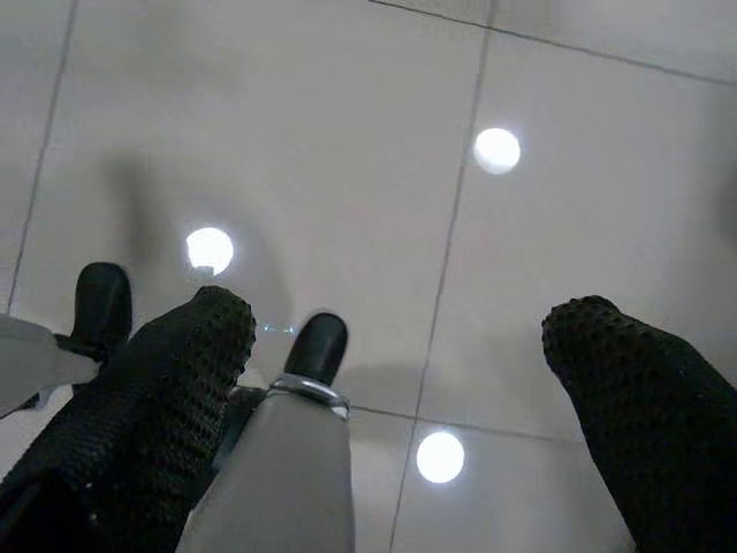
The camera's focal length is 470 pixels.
When you look at this picture and think about how far things are from the camera, which would you say is nearer, the surface at column 605, row 441 or the surface at column 55, row 111? Answer in a sentence.
=> Checking the surface at column 605, row 441 against the surface at column 55, row 111, the one with less depth is the surface at column 605, row 441.
Where along the depth axis is the surface at column 438, row 307, counting from the camera? Answer in a sentence.
=> From the lens, the surface at column 438, row 307 is about 627 millimeters away.
i need the depth for the surface at column 356, row 82
Answer in a sentence.
=> From the lens, the surface at column 356, row 82 is about 624 millimeters away.
What distance separates the surface at column 475, row 32 from the camera? Answer in a sentence.
=> In camera coordinates, the surface at column 475, row 32 has a depth of 632 millimeters.
Find the distance between the surface at column 476, row 348 and the camera. Answer in a sentence.
=> The surface at column 476, row 348 has a depth from the camera of 628 millimeters.
Report the depth value at the surface at column 363, row 401. Answer in a sentence.
=> The depth of the surface at column 363, row 401 is 621 millimeters.
How far is the surface at column 476, row 348 located from the surface at column 356, row 82? Answer in a sentence.
=> The distance from the surface at column 476, row 348 to the surface at column 356, row 82 is 392 millimeters.
